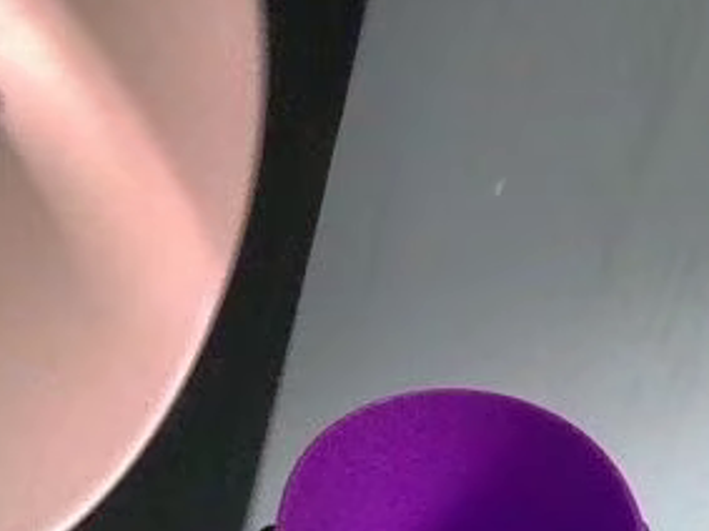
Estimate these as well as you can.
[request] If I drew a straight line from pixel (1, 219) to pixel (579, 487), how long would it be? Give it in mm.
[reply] 148 mm
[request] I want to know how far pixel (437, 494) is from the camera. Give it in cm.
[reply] 16.7 cm
